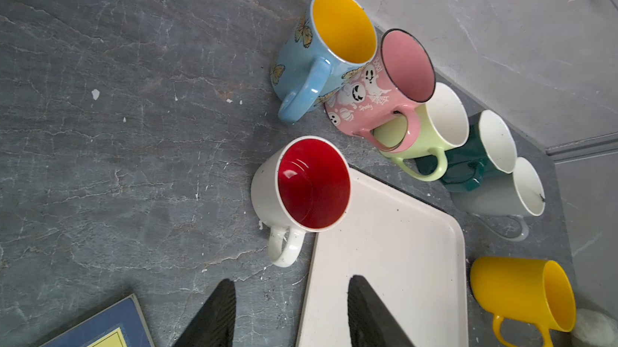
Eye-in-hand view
1. Would lining up on the red mug at pixel (306, 188) mean heading right? Return JSON.
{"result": true}
2. how far forward must the claw go to be level with the red mug at pixel (306, 188)
(in inches) Return JSON.
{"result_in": 7.6}
